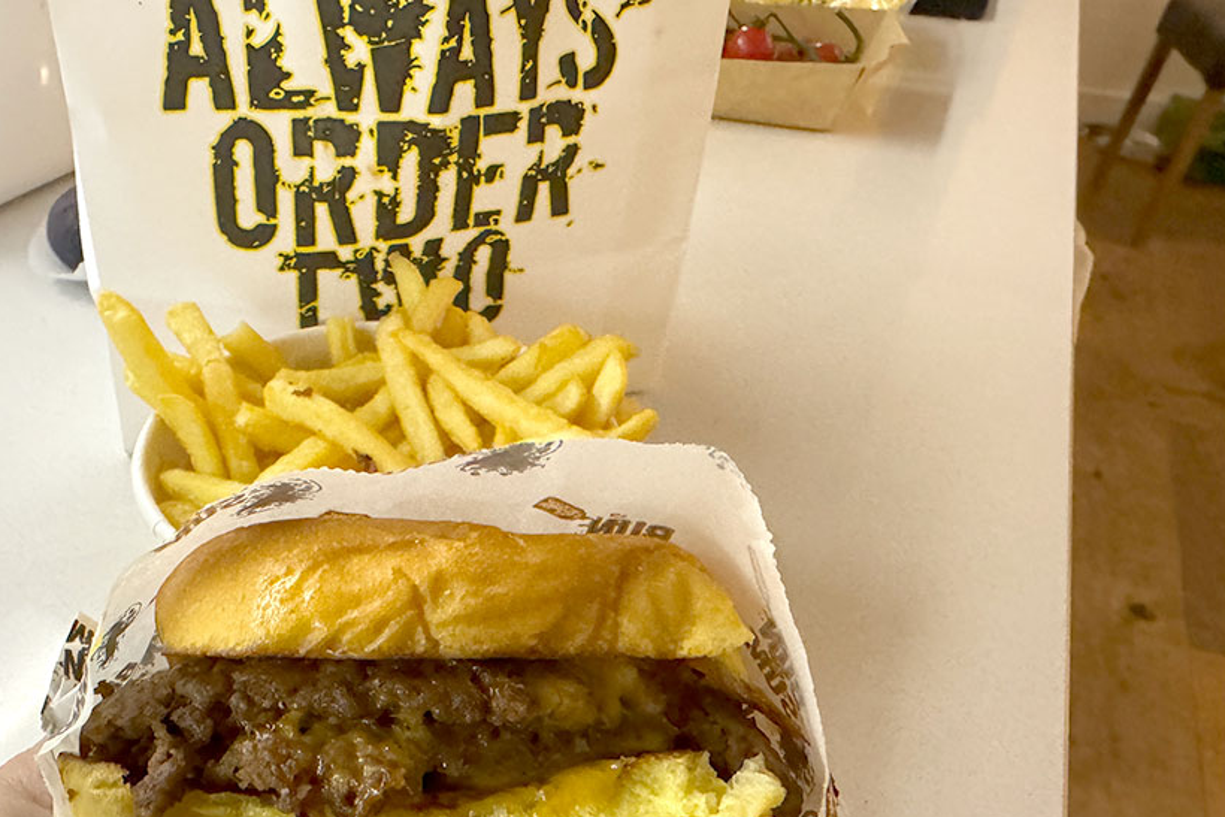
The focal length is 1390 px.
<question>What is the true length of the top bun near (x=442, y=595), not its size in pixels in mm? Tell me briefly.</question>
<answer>Roughly 92 mm at its longest.</answer>
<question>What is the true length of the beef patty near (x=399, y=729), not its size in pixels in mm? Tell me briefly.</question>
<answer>Roughly 113 mm at its longest.</answer>
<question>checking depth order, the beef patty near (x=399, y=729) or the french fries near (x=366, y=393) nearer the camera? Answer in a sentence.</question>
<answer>The beef patty is nearer.</answer>
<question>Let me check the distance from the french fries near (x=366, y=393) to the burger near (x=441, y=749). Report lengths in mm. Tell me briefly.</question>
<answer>approx 105 mm</answer>
